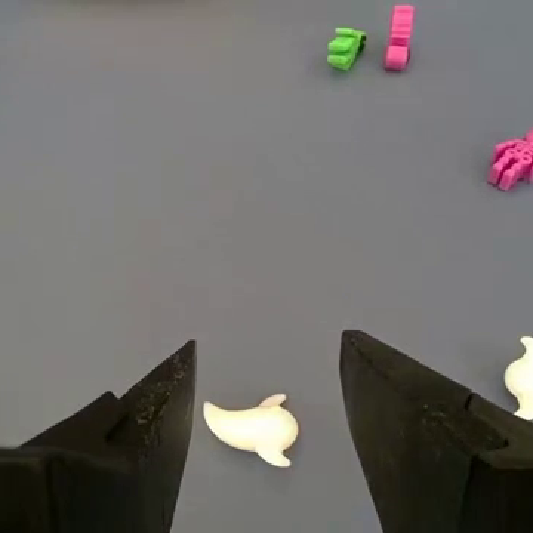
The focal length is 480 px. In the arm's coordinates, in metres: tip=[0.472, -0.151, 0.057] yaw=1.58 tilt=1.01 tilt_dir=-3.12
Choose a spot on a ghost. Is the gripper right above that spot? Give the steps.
Ghost: at (252, 430)
Going straight down, the gripper lands at: (250, 430)
Gap right in the picture ≈ 0.001 m
Gap up in the picture ≈ 0.000 m
Picture right, in the arm's axes = (cos(yaw), sin(yaw)) = (cos(1.58), sin(1.58)) = (-0.009, 1.000)
Picture up, in the arm's axes = (-sin(yaw), cos(yaw)) = (-1.000, -0.009)
Move = gap right * picture right + gap up * picture up = 0.001 * (-0.009, 1.000) + 0.000 * (-1.000, -0.009) = (0.000, 0.001) m
Target = tip + move = (0.472, -0.151) + (0.000, 0.001) = (0.472, -0.150) m
Distance to move = sqrt(0.000^2 + 0.001^2) = 0.001 m
Lined up (within 0.02 m)? 0.001 < 0.02, so yes
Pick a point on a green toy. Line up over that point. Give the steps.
Green toy: at (345, 48)
Going straight down, the gripper lands at: (250, 430)
Gap right in the picture ≈ 0.060 m
Gap up in the picture ≈ 0.197 m
Picture right, in the arm's axes = (cos(yaw), sin(yaw)) = (cos(1.58), sin(1.58)) = (-0.009, 1.000)
Picture up, in the arm's axes = (-sin(yaw), cos(yaw)) = (-1.000, -0.009)
Move = gap right * picture right + gap up * picture up = 0.060 * (-0.009, 1.000) + 0.197 * (-1.000, -0.009) = (-0.198, 0.058) m
Target = tip + move = (0.472, -0.151) + (-0.198, 0.058) = (0.274, -0.093) m
Distance to move = sqrt((-0.198)^2 + 0.058^2) = 0.206 m
Lined up already (within 0.02 m)? 0.206 >= 0.02, so no
